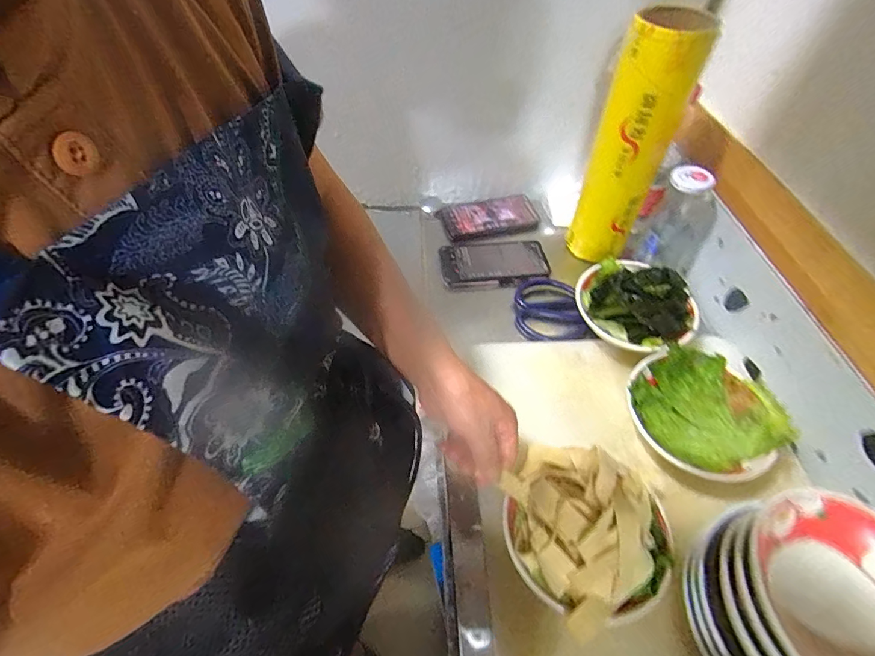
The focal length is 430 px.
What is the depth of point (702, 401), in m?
0.44
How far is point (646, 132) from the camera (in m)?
0.53
